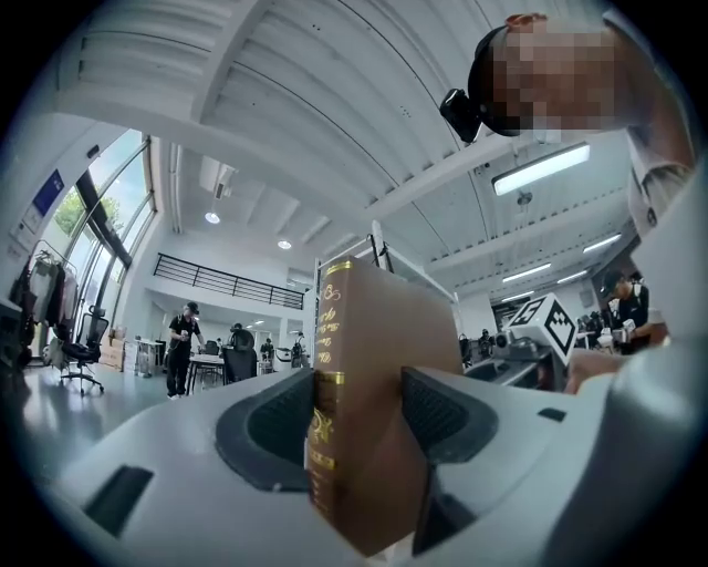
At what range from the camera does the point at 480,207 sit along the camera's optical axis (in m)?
1.779

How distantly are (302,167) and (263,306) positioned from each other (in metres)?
5.608

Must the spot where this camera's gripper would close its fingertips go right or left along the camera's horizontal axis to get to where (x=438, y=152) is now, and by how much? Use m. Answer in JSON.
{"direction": "right", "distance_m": 0.763}

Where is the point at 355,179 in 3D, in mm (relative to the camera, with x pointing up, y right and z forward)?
(1081, 6, 1556)

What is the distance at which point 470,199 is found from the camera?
66.68 inches

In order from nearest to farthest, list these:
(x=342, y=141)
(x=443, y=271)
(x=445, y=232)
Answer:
(x=342, y=141) < (x=445, y=232) < (x=443, y=271)

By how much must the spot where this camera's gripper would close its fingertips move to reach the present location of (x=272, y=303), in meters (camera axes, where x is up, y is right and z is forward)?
(-0.668, -3.157, 5.907)

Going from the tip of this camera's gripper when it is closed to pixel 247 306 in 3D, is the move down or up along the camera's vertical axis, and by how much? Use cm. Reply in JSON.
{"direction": "down", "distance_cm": 69.2}

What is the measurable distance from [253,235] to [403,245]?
6.120 meters

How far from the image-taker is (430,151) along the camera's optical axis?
1213 mm

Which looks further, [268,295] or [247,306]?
[268,295]

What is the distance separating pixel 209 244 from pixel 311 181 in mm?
5948

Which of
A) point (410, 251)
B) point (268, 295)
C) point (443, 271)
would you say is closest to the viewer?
point (410, 251)

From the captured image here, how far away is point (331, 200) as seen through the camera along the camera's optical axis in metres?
1.508

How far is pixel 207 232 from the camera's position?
4787 mm

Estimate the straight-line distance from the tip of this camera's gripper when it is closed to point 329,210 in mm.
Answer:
1739

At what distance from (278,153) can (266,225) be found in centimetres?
512.4

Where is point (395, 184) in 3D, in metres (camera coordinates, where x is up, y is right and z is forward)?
(1.069, 0.428, 1.595)

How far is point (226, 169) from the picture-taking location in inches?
121.13

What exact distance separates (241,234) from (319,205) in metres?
5.925

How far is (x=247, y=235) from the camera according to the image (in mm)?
5832

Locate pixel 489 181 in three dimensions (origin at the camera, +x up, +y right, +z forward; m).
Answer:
(1.160, 1.494, 1.388)

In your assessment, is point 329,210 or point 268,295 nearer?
point 329,210

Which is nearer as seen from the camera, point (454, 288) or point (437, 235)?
point (437, 235)

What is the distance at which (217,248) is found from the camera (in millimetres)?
5005

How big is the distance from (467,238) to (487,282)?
7.856ft

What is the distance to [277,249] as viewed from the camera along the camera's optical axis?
6.642 meters
